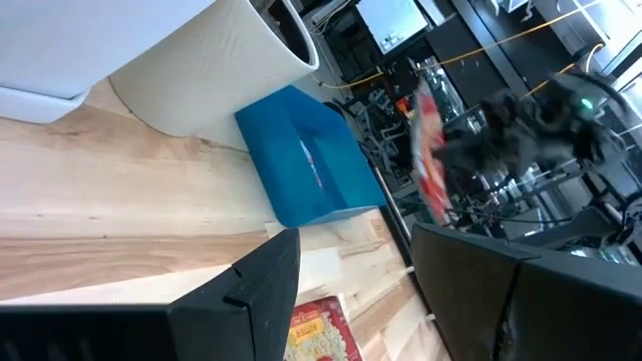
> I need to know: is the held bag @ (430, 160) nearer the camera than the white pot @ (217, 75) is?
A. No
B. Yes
A
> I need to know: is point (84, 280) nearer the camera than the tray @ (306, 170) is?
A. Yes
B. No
A
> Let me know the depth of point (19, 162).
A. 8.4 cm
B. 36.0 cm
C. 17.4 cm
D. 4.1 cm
C
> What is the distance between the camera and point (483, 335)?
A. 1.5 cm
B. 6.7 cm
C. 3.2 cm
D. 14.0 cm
B
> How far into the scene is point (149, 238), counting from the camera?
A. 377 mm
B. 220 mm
B
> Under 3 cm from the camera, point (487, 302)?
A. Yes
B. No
B
